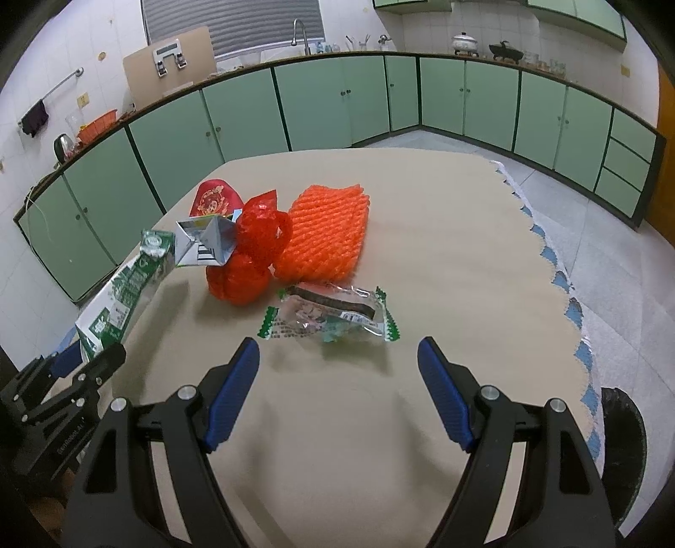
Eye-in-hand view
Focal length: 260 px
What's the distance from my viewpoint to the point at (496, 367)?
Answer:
5.6 in.
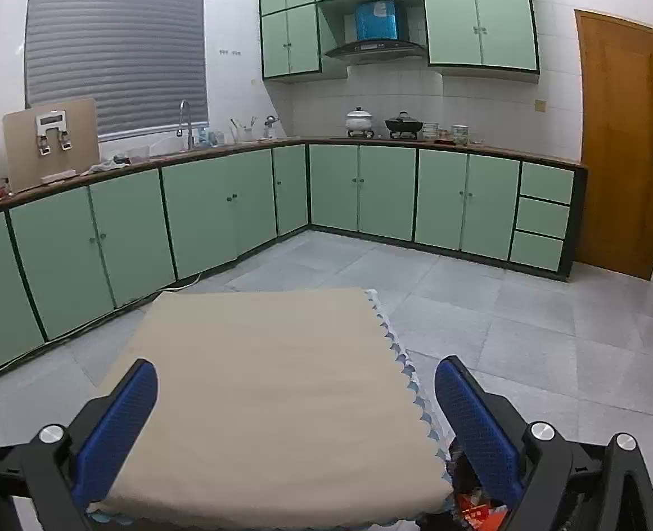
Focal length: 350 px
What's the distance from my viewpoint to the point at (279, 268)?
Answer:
87.5 in.
